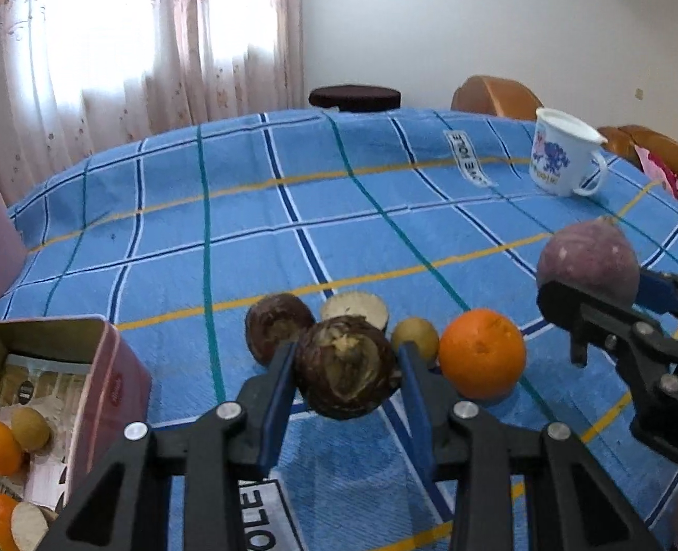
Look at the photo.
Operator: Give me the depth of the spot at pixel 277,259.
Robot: approximately 231mm
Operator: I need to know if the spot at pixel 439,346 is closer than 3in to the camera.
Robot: no
